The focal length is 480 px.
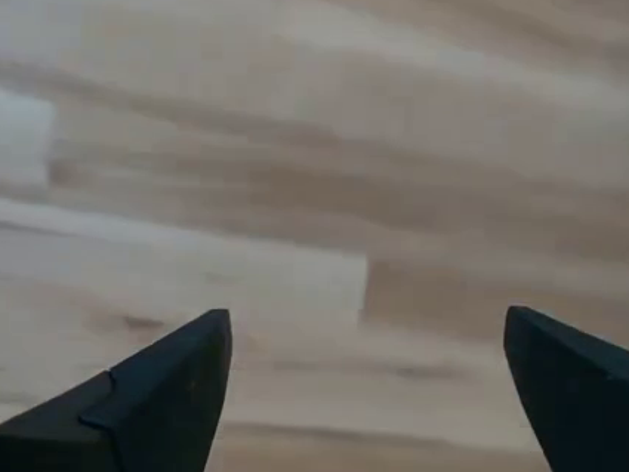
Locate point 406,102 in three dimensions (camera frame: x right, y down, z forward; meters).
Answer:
(0.041, -0.059, 0.212)

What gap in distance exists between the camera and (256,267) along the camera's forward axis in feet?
0.72

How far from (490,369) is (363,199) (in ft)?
0.35

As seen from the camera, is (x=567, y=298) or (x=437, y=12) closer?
(x=437, y=12)

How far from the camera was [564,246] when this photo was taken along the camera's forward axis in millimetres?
226

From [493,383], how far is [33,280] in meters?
0.22

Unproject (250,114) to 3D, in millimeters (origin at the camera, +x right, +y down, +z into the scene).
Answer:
(-27, -53, 210)

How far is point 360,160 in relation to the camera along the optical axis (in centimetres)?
21.5

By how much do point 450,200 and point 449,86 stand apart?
0.166 ft

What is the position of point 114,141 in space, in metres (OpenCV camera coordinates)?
(-0.086, -0.041, 0.209)

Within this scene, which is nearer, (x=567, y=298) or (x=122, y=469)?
(x=122, y=469)

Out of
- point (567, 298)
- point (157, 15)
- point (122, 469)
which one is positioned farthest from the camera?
point (567, 298)

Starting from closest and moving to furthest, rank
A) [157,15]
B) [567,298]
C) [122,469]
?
[122,469]
[157,15]
[567,298]

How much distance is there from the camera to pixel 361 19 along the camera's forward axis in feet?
0.68

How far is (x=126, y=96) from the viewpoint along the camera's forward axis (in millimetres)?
207

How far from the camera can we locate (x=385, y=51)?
0.21 m

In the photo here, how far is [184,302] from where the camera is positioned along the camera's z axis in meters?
0.22

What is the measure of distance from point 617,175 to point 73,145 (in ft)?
0.81

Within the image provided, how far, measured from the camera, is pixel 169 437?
0.07m

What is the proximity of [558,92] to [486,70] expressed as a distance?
3.6cm

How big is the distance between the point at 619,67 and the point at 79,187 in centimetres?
24.8

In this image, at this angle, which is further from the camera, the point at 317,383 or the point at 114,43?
the point at 317,383

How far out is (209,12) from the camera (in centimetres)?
20.3
